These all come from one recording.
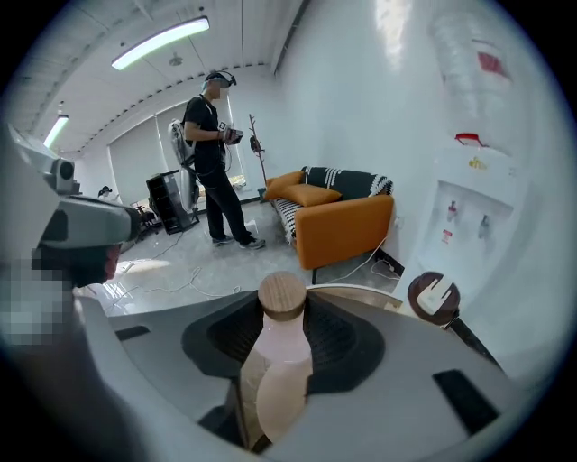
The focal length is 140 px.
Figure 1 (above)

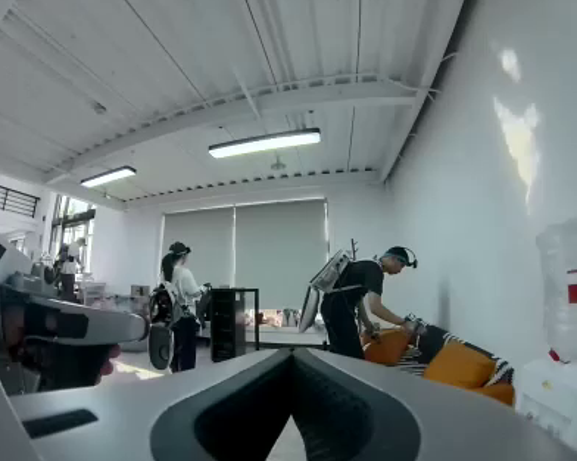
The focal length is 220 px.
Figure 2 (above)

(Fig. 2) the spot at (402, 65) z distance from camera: 155 cm
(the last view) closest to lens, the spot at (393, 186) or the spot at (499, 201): the spot at (499, 201)
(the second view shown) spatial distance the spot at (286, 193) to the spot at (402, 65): 265 cm
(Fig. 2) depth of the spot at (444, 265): 171 cm
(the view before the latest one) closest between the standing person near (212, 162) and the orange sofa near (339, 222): the orange sofa
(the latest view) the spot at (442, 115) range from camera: 157 cm
